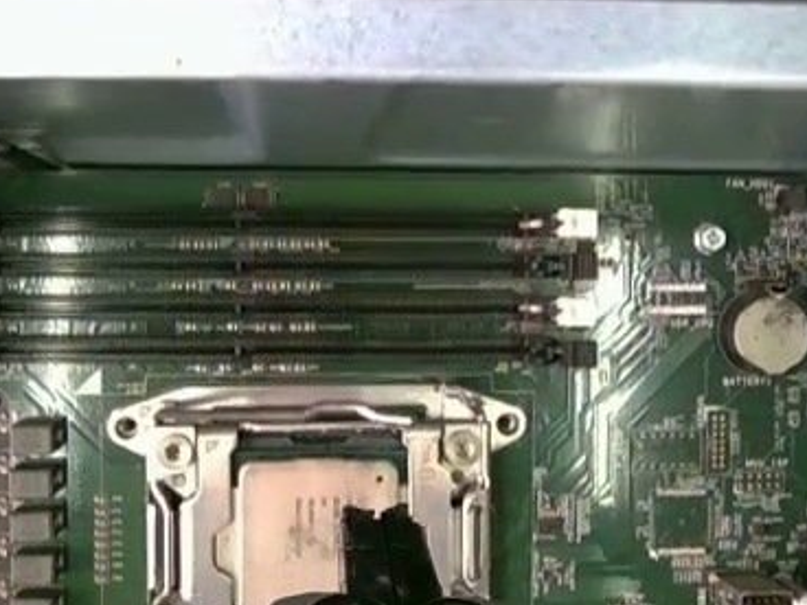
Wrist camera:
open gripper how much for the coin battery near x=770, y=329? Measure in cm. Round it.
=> 2
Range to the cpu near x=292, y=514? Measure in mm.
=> 210
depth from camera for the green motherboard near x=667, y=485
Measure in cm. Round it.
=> 22
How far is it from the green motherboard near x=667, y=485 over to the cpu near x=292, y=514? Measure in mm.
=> 97
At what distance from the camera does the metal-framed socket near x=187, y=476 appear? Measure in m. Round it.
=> 0.21
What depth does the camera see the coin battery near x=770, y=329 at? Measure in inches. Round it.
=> 9
